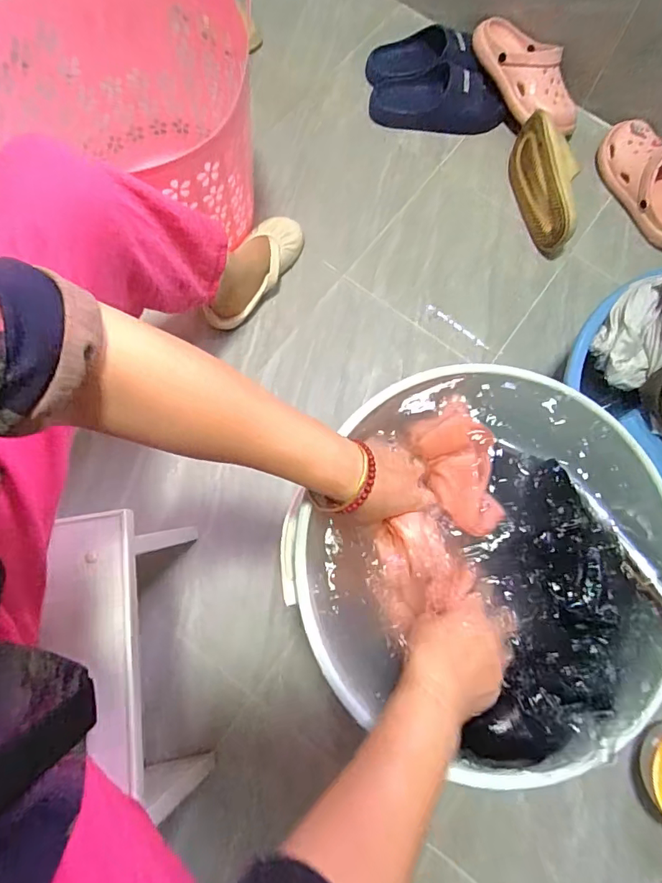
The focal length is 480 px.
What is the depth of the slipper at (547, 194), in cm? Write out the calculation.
Opposite edges: (525, 122), (566, 244)
Real size parallel to the image plane ≈ 24.4 cm
Size in pixels = √((566 - 525)² + (244 - 122)²) = 129 px
Depth = focal length × real size / size in pixels = 480 × 24.4 / 129 = 90.8 cm
